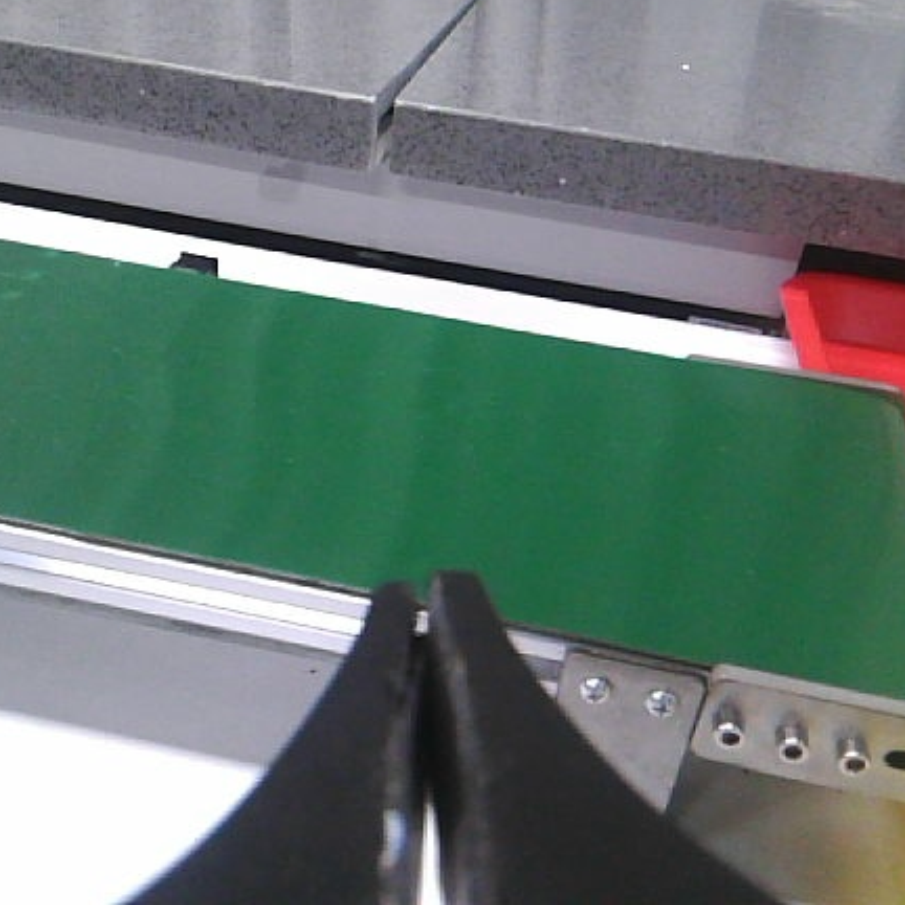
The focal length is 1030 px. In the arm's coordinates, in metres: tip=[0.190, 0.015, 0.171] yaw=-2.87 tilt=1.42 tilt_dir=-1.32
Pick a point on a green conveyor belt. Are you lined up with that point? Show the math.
Green conveyor belt: pixel (686, 508)
Going straight down, the gripper lands: below the image
Error right in the image ≈ 0.082 m
Error up in the image ≈ 0.155 m
Image right, in the arm's axes = (cos(yaw), sin(yaw)) = (cos(-2.87), sin(-2.87)) = (-0.963, -0.268)
Image up, in the arm's axes = (-sin(yaw), cos(yaw)) = (0.268, -0.963)
Move = error right * image right + error up * image up = 0.082 * (-0.963, -0.268) + 0.155 * (0.268, -0.963) = (-0.037, -0.171) m
Target = tip + move = (0.190, 0.015) + (-0.037, -0.171) = (0.153, -0.156) m
Length of the move = sqrt((-0.037)^2 + (-0.171)^2) = 0.175 m
Lined up (within 0.02 m)? 0.175 >= 0.02, so no
